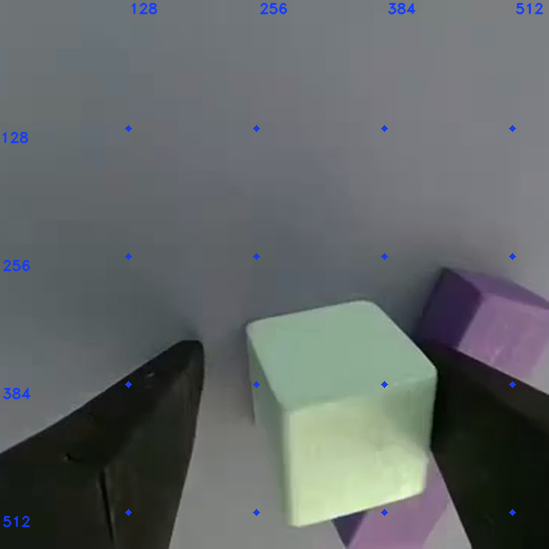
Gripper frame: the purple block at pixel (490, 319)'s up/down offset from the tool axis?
Offset is 1.0 cm up.
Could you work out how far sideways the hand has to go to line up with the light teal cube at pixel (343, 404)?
Probably 0.5 cm right.
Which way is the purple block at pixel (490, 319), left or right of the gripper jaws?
Confirmed: right.
